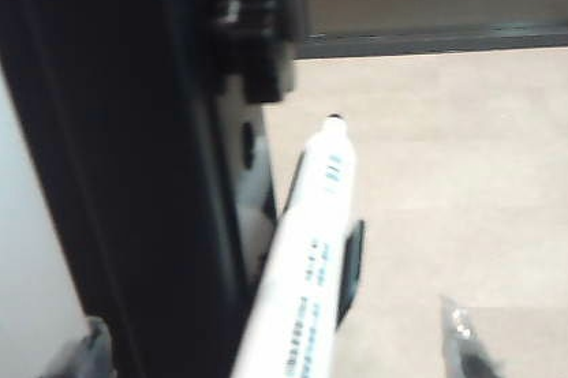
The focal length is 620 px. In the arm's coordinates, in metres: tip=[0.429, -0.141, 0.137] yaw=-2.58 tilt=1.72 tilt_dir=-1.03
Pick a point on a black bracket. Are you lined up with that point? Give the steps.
Black bracket: pixel (251, 45)
Going straight down, the gripper lands at: (278, 352)
Offset right in the image ~ 0.001 m
Offset up in the image ~ 0.010 m
Image right, in the arm's axes = (cos(yaw), sin(yaw)) = (cos(-2.58), sin(-2.58)) = (-0.846, -0.533)
Image up, in the arm's axes = (-sin(yaw), cos(yaw)) = (0.533, -0.846)
Move = offset right * image right + offset up * image up = 0.001 * (-0.846, -0.533) + 0.010 * (0.533, -0.846) = (0.004, -0.009) m
Target = tip + move = (0.429, -0.141) + (0.004, -0.009) = (0.433, -0.150) m
Length of the move = sqrt(0.004**2 + (-0.009)**2) = 0.010 m
Lined up (within 0.02 m)? 0.010 < 0.02, so yes
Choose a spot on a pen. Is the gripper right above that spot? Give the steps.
Pen: pixel (306, 279)
Going straight down, the gripper lands at: (278, 352)
Offset right in the image ~ 0.003 m
Offset up in the image ~ 0.017 m
Image right, in the arm's axes = (cos(yaw), sin(yaw)) = (cos(-2.58), sin(-2.58)) = (-0.846, -0.533)
Image up, in the arm's axes = (-sin(yaw), cos(yaw)) = (0.533, -0.846)
Move = offset right * image right + offset up * image up = 0.003 * (-0.846, -0.533) + 0.017 * (0.533, -0.846) = (0.007, -0.016) m
Target = tip + move = (0.429, -0.141) + (0.007, -0.016) = (0.436, -0.157) m
Length of the move = sqrt(0.007**2 + (-0.016)**2) = 0.017 m
Lined up (within 0.02 m)? 0.017 < 0.02, so yes
